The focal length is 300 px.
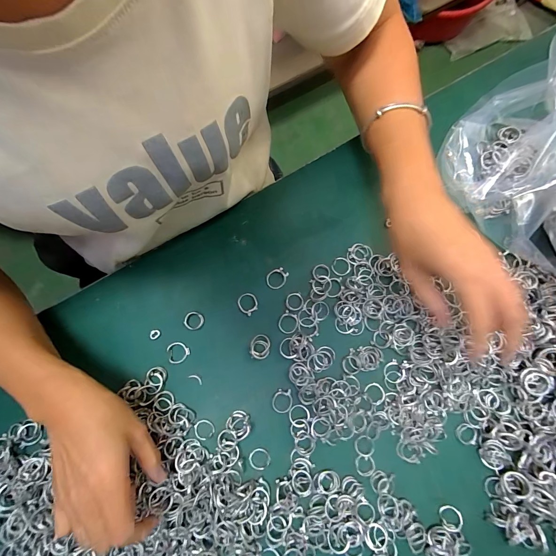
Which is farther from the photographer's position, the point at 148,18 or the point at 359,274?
the point at 359,274

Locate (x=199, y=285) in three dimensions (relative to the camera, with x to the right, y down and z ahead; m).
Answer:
(-0.089, 0.008, 0.335)

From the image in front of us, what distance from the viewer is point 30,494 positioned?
0.288m

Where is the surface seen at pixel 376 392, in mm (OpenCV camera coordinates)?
(106, 123, 318)

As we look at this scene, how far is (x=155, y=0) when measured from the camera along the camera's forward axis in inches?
6.18

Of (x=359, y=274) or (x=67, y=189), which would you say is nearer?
(x=67, y=189)

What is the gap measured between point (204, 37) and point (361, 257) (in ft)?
0.819

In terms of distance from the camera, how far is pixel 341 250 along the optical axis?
34.4 cm

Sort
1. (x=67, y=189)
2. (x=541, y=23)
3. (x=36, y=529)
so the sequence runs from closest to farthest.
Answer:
(x=67, y=189) < (x=36, y=529) < (x=541, y=23)

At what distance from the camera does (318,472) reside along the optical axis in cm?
30.0

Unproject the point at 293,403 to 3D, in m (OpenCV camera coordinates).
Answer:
(0.016, 0.134, 0.314)

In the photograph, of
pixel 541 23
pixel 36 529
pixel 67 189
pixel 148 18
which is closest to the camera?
pixel 148 18

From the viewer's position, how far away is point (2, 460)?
0.959ft

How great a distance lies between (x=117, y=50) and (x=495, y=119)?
0.405 meters

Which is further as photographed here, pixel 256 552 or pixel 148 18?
pixel 256 552

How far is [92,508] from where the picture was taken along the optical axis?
0.215 m

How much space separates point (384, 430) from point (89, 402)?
10.84 inches

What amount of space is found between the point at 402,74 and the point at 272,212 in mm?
184

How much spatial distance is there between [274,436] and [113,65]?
331mm

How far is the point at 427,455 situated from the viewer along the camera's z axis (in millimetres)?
304

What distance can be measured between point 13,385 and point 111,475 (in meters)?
0.109

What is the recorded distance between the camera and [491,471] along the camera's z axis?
0.301m

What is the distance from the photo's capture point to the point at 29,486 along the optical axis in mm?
288
